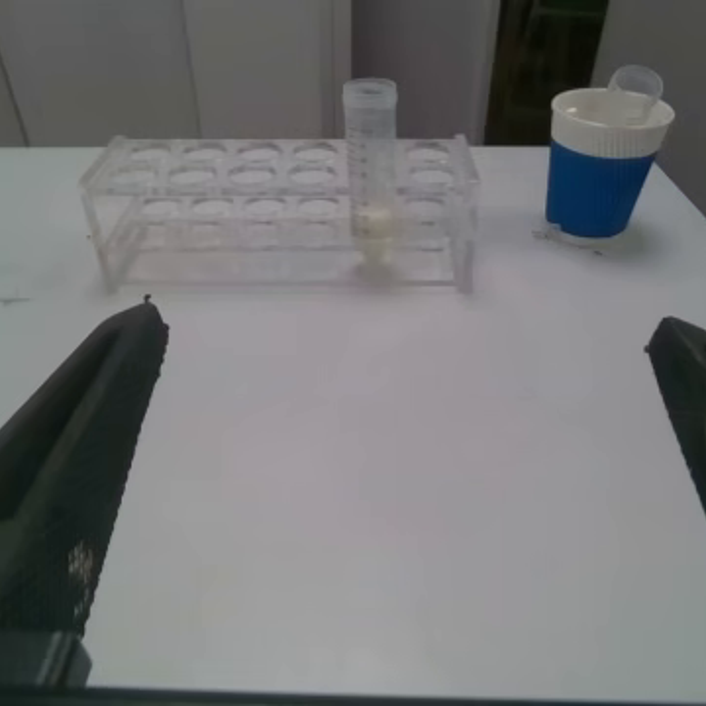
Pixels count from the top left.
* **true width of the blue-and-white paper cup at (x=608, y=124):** 64 mm
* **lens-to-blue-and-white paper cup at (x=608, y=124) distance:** 433 mm
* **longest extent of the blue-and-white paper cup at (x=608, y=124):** 101 mm
